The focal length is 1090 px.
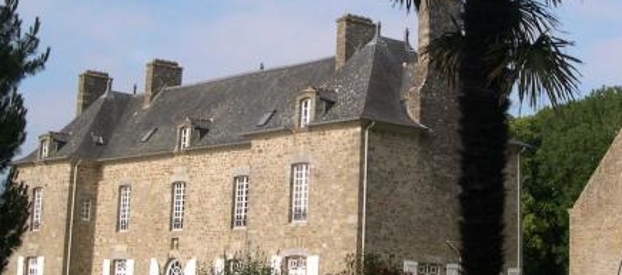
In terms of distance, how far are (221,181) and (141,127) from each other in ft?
19.1

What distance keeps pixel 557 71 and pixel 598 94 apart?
35.3m

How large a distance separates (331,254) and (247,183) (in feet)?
15.0

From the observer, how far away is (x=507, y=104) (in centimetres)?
985

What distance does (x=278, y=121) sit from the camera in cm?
2897

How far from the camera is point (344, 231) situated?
2571 cm

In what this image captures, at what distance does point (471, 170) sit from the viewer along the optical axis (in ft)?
31.5

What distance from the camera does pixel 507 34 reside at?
10.0 m

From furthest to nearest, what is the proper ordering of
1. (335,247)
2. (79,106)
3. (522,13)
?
1. (79,106)
2. (335,247)
3. (522,13)

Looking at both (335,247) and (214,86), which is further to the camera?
(214,86)

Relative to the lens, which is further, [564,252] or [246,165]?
[564,252]

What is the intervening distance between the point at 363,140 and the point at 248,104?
643 centimetres

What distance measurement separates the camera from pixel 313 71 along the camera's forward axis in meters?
30.1

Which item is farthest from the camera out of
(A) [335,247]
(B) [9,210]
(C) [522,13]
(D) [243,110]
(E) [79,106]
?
(E) [79,106]

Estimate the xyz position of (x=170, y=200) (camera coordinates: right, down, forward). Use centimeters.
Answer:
(-408, 183, 3205)

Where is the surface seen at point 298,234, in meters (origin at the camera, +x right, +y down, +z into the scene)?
(-0.30, 2.41, 27.07)

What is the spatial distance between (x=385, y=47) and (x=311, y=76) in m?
2.77

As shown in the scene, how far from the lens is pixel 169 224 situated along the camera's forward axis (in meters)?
32.0

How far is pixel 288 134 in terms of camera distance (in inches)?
1102

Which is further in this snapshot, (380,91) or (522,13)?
(380,91)

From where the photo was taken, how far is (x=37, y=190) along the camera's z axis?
120 feet

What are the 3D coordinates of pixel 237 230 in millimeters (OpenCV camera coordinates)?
(-1978, 2506, 29595)

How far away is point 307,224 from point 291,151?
204cm
